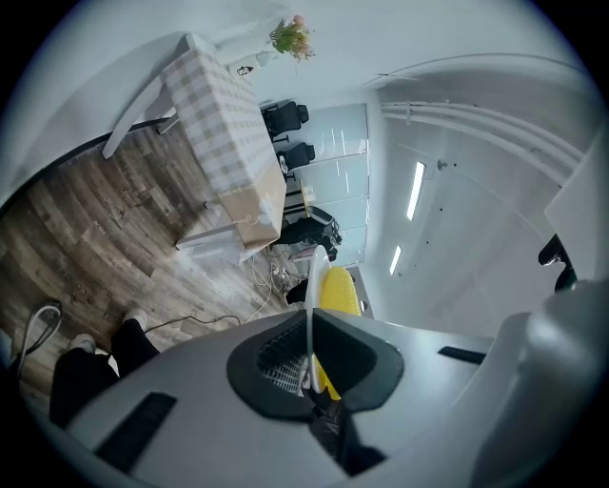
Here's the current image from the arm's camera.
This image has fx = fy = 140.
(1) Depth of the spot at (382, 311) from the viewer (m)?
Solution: Roughly 4.31 m.
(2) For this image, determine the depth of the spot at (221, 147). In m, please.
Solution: Roughly 0.40 m.
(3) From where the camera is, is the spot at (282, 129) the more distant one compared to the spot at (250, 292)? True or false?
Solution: True.
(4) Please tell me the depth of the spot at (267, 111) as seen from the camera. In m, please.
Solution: Roughly 1.91 m.
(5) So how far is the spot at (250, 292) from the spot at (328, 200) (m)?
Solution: Roughly 2.96 m.
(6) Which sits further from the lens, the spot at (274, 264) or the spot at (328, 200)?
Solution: The spot at (328, 200).
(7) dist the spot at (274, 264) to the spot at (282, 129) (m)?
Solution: Roughly 2.48 m.
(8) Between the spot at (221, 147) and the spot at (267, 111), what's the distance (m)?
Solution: Roughly 2.43 m.
